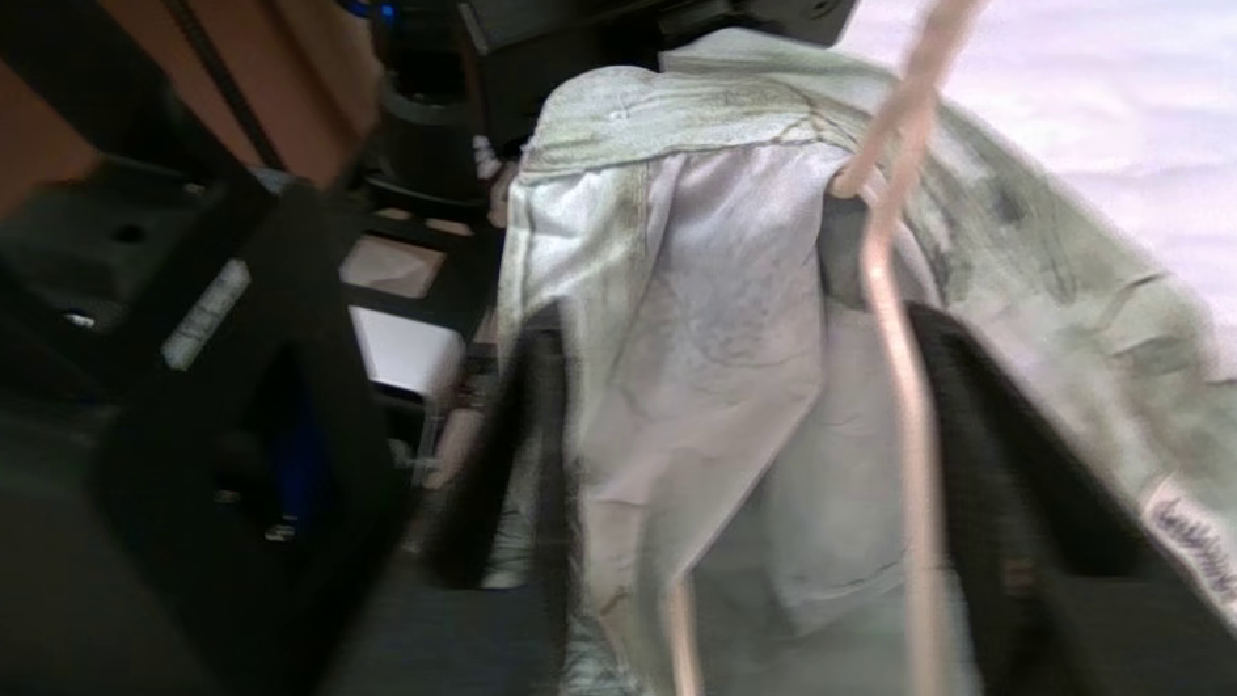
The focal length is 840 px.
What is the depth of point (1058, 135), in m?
0.542
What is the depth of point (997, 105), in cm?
58.0
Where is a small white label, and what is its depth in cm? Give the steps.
Position in the image: (223, 292)
Opposite edges: (169, 364), (244, 264)
Size in pixels = √((244 - 169)² + (364 - 264)²) = 125 px
Actual size ≈ 4.0 cm
Distance = focal length · actual size / size in pixels = 840 · 4.0 / 125 = 26.9 cm
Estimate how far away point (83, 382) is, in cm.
22.0
